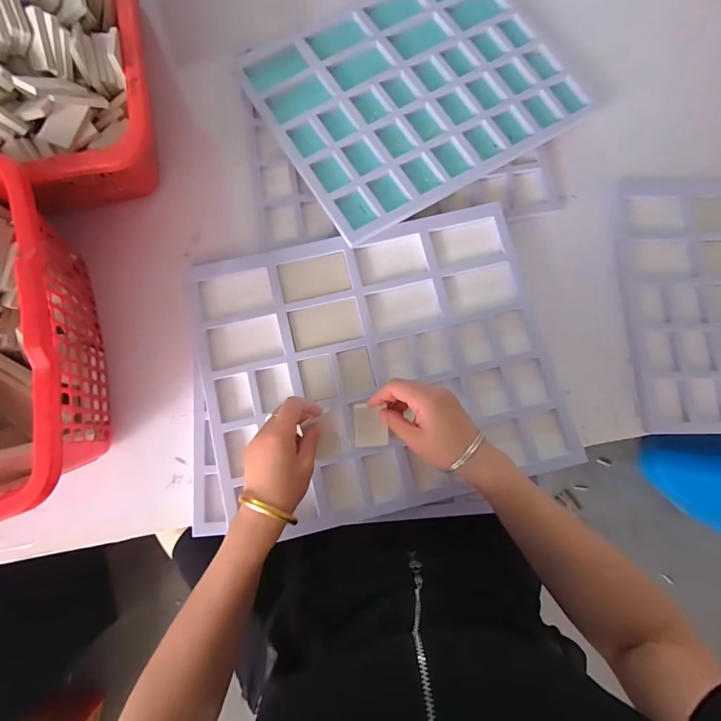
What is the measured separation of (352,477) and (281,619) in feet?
0.56

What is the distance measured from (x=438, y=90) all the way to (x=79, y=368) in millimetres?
591

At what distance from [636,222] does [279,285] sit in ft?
1.66

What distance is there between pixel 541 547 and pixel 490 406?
0.16 meters

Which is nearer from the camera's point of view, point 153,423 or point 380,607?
point 380,607

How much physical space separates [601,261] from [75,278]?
696 mm

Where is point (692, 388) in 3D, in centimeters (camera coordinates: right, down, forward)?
(43.4, 3.6, 51.7)

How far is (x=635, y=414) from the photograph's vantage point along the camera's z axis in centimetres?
51.0

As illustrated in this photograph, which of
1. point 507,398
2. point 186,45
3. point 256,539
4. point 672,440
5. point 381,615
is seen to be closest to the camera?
point 256,539

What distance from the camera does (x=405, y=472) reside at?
45.8cm

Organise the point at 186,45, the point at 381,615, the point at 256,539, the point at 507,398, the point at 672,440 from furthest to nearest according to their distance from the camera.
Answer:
the point at 672,440 → the point at 186,45 → the point at 507,398 → the point at 381,615 → the point at 256,539

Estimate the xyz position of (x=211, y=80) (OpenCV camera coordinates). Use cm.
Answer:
(-22.0, -41.1, 54.2)

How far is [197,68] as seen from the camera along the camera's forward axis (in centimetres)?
54.5

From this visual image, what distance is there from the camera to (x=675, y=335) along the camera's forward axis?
0.53 metres

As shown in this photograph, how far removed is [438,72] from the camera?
0.54 meters

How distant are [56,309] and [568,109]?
2.290 feet

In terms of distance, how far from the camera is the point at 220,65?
54.4 cm

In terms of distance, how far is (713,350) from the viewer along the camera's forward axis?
523 millimetres

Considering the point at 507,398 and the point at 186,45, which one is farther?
the point at 186,45

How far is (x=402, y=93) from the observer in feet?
1.75

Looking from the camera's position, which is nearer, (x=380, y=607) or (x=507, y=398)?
(x=380, y=607)

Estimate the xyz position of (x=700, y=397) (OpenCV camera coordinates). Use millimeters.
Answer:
(441, 48, 515)

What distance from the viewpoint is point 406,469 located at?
18.08 inches
